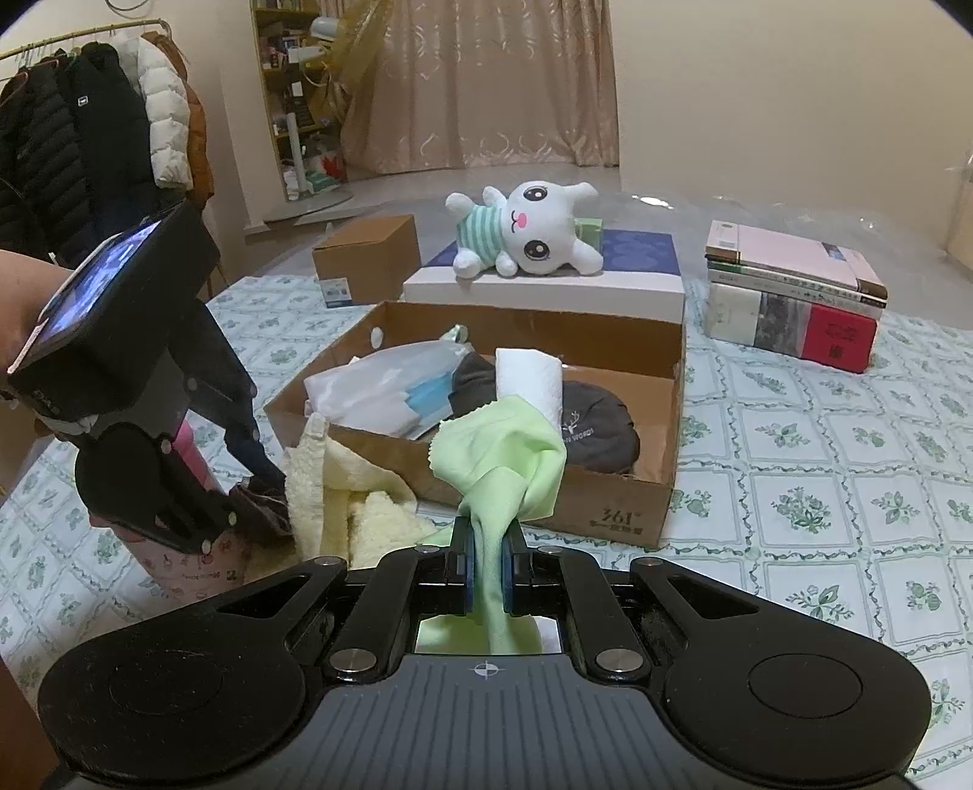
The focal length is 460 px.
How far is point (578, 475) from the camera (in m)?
0.271
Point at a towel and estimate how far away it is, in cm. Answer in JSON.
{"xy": [359, 504], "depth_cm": 29.9}
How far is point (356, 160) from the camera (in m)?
2.036
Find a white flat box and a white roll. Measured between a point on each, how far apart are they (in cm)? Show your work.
White flat box: pixel (546, 285), depth ≈ 52.0 cm
White roll: pixel (526, 381), depth ≈ 35.4 cm
Gap in the image plane ≈ 13.6 cm
Depth gap = 52.0 - 35.4 = 16.6 cm
Distance = sqrt(gap in the image plane^2 + depth gap^2) = sqrt(13.6^2 + 16.6^2) = 21.5 cm
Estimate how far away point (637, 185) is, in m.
1.170
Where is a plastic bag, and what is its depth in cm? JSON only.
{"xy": [377, 388], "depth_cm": 37.2}
